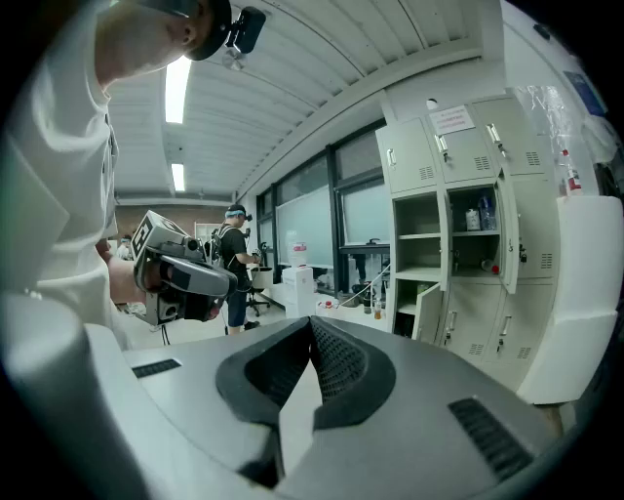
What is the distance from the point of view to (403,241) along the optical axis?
0.920 m

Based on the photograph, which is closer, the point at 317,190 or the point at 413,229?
the point at 413,229

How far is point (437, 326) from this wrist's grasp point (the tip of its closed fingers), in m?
0.911

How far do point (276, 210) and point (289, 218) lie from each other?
1.753 ft

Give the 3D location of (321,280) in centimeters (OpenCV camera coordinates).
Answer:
(14.1, 56.8, 241.8)

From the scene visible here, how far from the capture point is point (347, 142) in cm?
183.4

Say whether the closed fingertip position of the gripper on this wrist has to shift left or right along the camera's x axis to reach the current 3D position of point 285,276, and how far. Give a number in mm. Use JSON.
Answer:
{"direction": "left", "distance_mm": 354}

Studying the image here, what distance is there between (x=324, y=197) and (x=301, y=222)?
64.2 cm

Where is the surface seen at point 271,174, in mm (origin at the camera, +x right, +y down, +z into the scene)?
(-855, -1501, 2819)

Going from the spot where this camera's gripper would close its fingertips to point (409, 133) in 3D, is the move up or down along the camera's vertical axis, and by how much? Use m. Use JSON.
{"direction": "up", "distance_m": 0.709}

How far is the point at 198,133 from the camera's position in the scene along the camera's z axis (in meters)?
1.507

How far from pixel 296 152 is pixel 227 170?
1761 mm

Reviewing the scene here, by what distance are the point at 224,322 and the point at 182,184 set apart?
2.786 metres

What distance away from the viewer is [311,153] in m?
2.213

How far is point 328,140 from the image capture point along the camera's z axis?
186.2 centimetres

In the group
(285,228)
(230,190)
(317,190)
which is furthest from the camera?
(230,190)

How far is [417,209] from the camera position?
0.980 meters

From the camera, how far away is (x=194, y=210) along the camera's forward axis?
3.414 meters

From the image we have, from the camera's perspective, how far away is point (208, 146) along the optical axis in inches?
74.09

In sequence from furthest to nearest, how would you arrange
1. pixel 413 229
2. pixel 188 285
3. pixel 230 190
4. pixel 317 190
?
pixel 230 190
pixel 317 190
pixel 413 229
pixel 188 285

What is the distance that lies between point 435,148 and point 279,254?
3.109m

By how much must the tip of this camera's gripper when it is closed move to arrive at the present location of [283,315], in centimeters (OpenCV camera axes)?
(-47.1, 106.7, 212.8)

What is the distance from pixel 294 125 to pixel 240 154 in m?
1.212

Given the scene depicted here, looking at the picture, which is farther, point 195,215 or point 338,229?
point 195,215

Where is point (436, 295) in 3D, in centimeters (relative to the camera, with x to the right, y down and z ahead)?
(55.8, 22.0, 53.3)

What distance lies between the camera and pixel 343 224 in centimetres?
195.7
